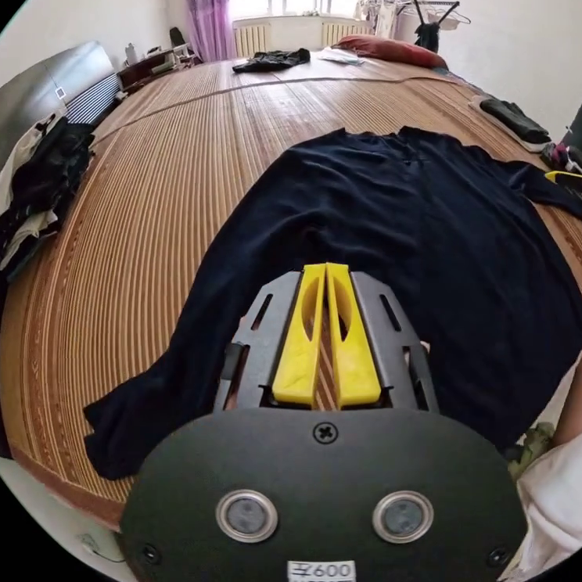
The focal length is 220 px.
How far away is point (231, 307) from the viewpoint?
0.911 feet

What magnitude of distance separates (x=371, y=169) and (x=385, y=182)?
0.047 m

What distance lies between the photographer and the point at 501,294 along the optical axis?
25.4 centimetres

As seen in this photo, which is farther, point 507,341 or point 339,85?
point 339,85

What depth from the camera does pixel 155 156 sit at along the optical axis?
1.565 feet

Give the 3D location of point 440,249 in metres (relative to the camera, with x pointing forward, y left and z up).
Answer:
(0.295, -0.239, 0.062)

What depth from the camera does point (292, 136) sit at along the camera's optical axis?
456 millimetres

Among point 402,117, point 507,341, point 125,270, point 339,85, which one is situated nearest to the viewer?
point 507,341

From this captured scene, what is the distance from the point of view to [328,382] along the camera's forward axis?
23.8 centimetres

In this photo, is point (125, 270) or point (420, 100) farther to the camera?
point (420, 100)

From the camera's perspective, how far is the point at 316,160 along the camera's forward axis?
39.3 cm

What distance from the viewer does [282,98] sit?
56.6cm

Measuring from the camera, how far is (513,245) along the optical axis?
0.941 feet

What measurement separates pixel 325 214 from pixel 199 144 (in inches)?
16.83

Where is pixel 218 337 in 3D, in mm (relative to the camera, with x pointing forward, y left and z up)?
(262, 89, -57)

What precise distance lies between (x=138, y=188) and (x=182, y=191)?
14.5cm

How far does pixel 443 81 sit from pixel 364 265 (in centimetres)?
128.8

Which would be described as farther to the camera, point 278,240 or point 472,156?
point 472,156

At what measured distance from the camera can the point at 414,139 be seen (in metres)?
0.433

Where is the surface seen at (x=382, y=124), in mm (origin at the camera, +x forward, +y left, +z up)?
(472, -251, 470)

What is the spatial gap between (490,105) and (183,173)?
45.75 inches

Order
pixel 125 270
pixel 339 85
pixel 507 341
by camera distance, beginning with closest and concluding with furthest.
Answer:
pixel 507 341 < pixel 125 270 < pixel 339 85

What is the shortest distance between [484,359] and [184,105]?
1.147m
